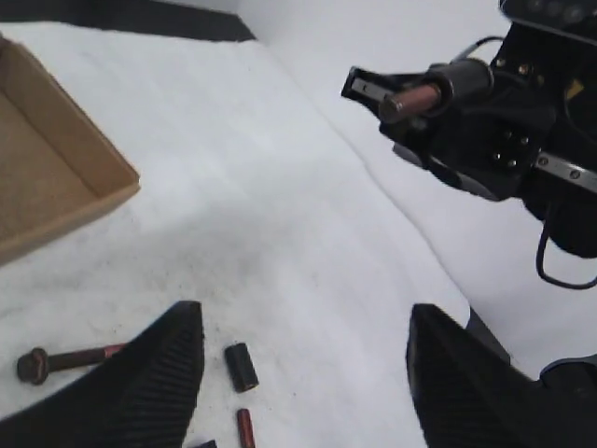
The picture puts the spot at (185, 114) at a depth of 52 cm.
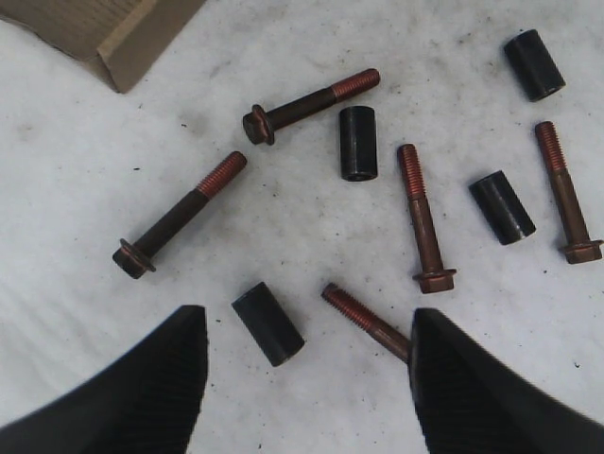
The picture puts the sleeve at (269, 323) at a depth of 20 cm.
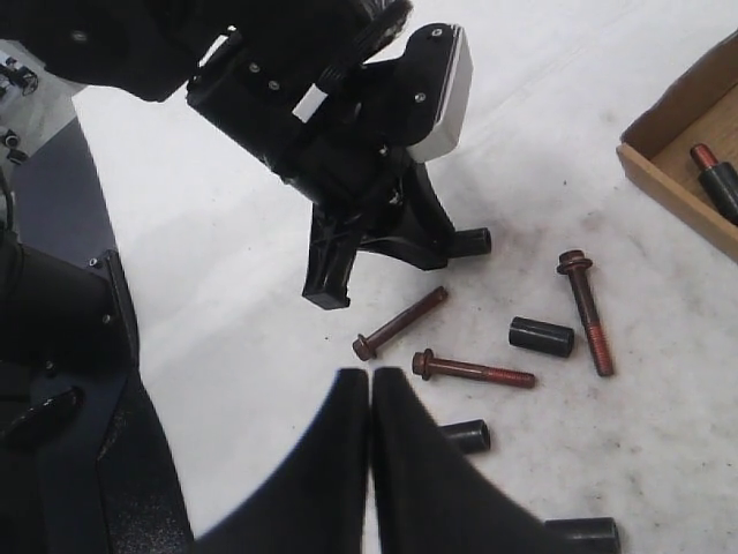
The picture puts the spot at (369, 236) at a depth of 32 cm.
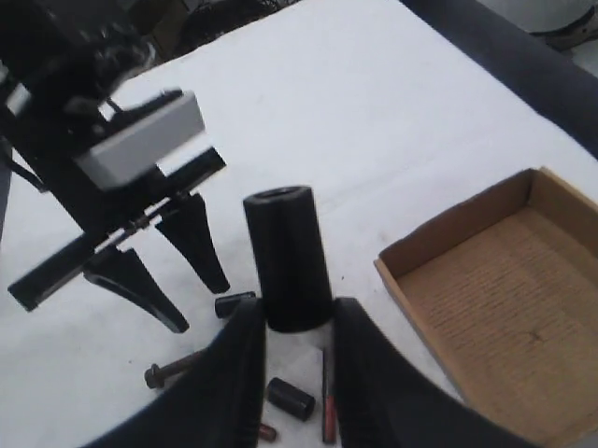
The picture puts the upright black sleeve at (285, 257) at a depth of 11 cm.
